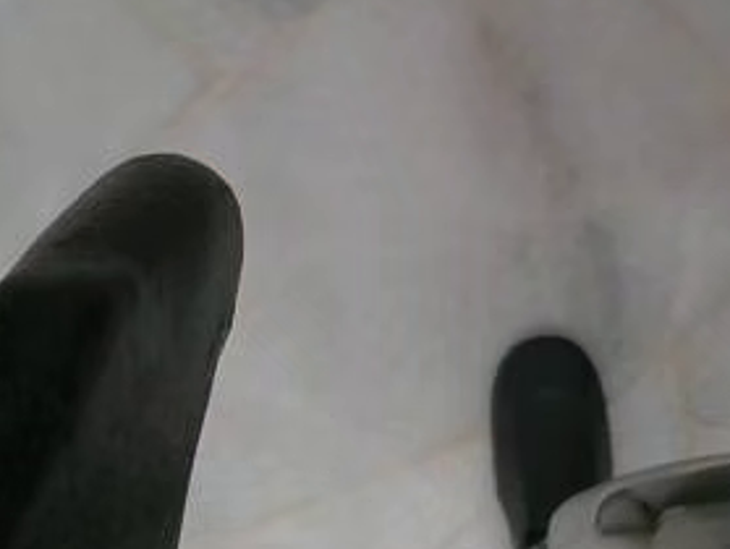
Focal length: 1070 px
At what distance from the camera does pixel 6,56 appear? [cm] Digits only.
66.5

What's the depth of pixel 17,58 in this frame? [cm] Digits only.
66.4

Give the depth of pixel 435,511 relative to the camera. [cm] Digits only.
63.6

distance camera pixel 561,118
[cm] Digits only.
63.0

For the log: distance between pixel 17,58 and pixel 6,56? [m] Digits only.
0.007

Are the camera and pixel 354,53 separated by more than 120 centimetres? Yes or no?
no

